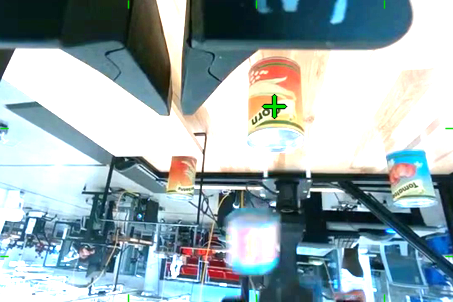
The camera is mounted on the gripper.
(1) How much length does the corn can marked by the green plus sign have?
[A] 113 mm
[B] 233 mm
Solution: A
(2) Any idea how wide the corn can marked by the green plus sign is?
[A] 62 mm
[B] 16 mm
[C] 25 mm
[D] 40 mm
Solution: A
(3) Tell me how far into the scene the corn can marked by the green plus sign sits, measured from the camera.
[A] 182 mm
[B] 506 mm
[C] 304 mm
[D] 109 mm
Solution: C
